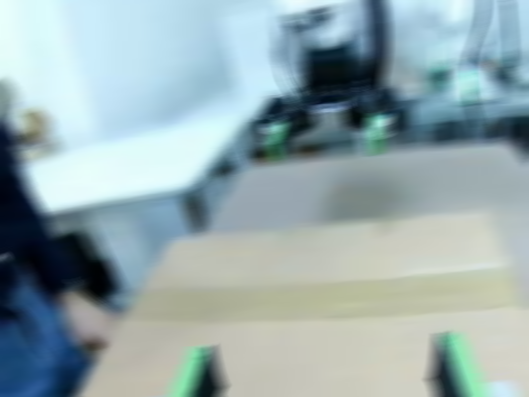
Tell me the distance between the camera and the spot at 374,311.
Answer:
Roughly 299 mm.
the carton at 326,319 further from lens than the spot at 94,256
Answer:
No.
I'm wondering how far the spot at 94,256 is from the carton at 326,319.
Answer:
Roughly 2008 mm.
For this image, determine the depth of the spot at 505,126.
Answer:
Roughly 1848 mm.
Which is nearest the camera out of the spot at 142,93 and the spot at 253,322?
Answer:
The spot at 253,322.
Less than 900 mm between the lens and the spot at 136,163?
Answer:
No.
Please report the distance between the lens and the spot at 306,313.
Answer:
Roughly 314 mm.
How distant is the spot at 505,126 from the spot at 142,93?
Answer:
Roughly 1876 mm.
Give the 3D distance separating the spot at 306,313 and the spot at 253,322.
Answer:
Roughly 44 mm.
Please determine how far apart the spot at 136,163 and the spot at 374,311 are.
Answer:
Roughly 1045 mm.
